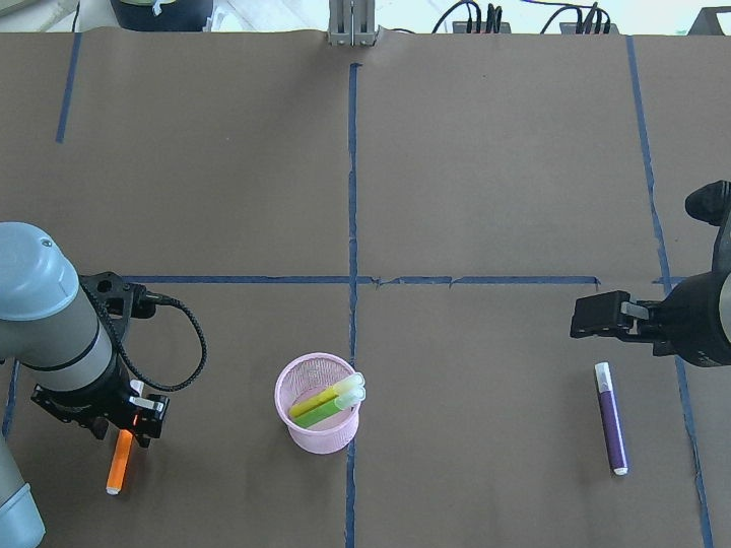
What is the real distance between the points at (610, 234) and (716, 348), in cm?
43.9
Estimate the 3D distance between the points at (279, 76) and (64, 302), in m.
0.606
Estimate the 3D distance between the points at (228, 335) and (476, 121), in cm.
45.5
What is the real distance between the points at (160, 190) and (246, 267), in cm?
16.5
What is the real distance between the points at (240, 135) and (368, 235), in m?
0.238
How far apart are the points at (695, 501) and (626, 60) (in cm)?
63.6
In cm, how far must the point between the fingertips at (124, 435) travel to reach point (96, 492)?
6.9
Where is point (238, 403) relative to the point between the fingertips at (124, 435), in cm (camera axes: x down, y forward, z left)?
-3.5, 3.0, -12.4
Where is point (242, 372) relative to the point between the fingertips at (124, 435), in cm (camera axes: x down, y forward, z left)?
-7.1, 4.2, -12.7
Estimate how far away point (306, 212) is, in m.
0.933
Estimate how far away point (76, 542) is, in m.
0.785
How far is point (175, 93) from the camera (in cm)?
99.7
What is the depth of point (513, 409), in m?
0.841
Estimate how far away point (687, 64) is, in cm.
102.4
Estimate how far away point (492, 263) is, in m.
0.905
